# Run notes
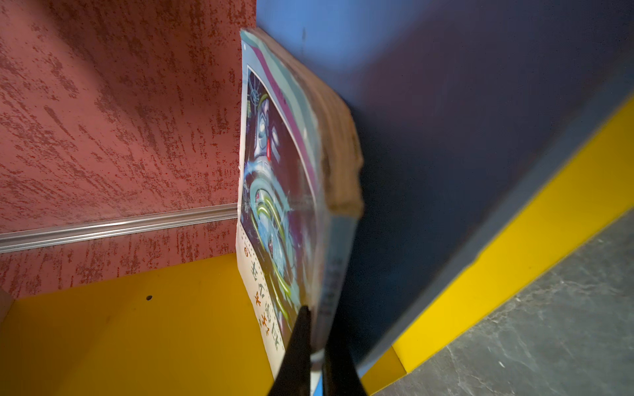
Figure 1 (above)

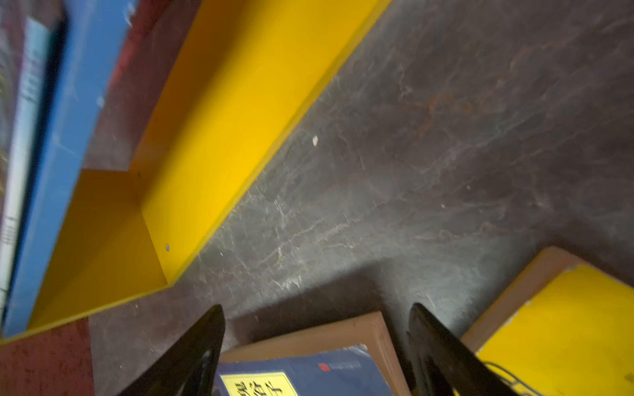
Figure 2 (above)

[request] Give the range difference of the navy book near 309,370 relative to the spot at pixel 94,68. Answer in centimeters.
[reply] 5.4 cm
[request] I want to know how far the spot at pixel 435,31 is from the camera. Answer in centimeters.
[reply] 15.2 cm
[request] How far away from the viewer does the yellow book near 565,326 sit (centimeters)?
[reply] 10.6 cm
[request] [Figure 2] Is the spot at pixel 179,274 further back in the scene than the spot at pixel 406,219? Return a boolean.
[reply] true
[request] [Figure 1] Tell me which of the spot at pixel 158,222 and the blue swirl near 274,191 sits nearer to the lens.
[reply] the blue swirl near 274,191
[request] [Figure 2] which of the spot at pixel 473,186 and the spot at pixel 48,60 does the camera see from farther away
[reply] the spot at pixel 473,186
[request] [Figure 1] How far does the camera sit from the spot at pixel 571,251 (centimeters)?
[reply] 12.5 cm
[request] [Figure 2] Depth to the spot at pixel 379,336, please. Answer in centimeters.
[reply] 13.8 cm
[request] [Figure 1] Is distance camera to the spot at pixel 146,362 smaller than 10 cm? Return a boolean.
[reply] false
